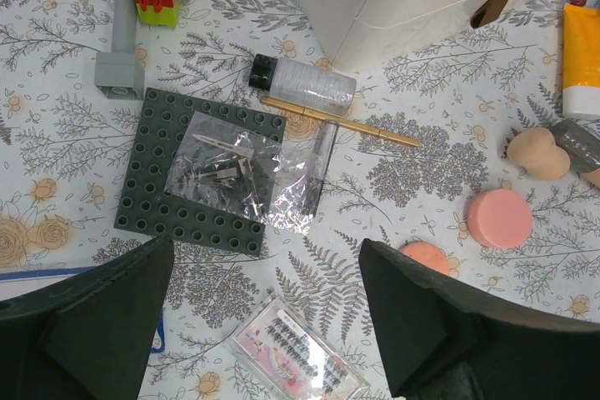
**Question:** If someone named the wrong side of the dark-grey baseplate for the pink disc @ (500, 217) from the camera's view, which side would the error say: right or left?
**Answer:** left

**Question:** Where would you grab the dark-grey baseplate, its left or right side, to pull it out toward the nearest side edge of the image?
**Answer:** left

**Question:** Would a gripper starting at the left edge of the image have less or more risk of hitting the pink disc than one at the right edge?
**Answer:** less

